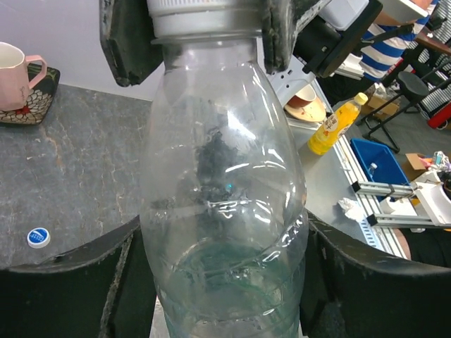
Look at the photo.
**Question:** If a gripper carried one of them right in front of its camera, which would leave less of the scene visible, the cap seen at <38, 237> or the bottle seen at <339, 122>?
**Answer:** the bottle

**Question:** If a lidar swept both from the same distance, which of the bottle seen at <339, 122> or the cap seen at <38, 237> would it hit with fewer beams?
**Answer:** the cap

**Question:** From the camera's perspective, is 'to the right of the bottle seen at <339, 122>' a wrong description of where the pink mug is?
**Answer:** yes

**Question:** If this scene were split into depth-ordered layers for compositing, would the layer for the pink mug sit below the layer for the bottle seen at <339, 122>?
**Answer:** no

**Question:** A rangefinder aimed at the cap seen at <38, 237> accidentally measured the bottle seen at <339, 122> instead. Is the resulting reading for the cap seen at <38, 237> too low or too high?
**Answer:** too high

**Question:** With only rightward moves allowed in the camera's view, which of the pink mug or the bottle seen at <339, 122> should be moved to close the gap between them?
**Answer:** the pink mug

